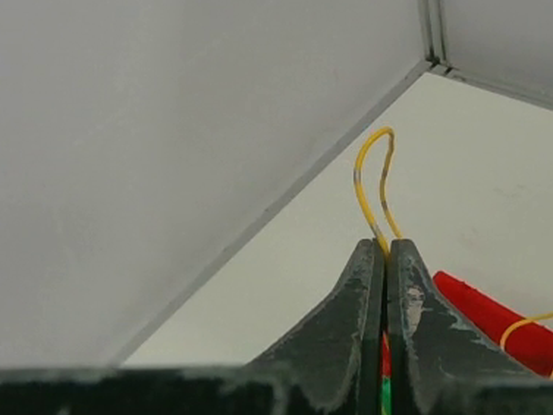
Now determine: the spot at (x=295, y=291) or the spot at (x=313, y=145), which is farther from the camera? The spot at (x=313, y=145).
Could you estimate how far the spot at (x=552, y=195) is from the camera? 29 inches.
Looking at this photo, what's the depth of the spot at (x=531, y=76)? 36 inches.
